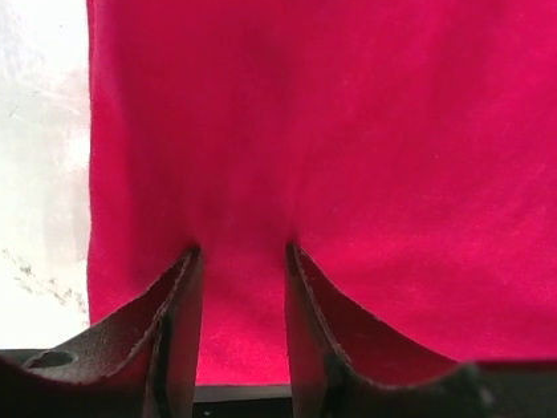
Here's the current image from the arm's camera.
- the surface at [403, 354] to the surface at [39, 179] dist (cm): 10
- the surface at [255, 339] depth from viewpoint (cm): 17
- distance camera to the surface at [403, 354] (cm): 8
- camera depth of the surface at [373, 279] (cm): 16
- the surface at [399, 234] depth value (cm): 15
